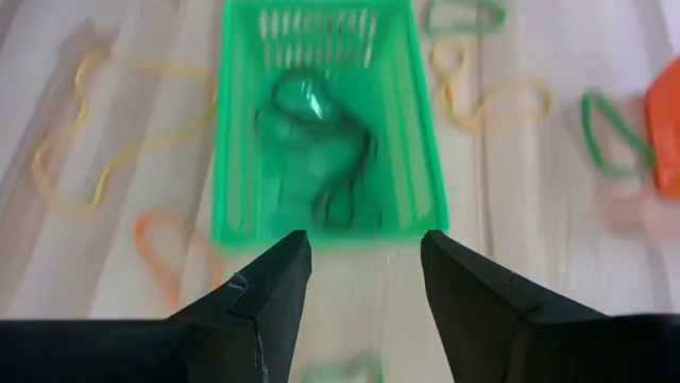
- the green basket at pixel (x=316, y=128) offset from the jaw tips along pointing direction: 14cm
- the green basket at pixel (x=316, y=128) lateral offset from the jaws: Left: 3cm
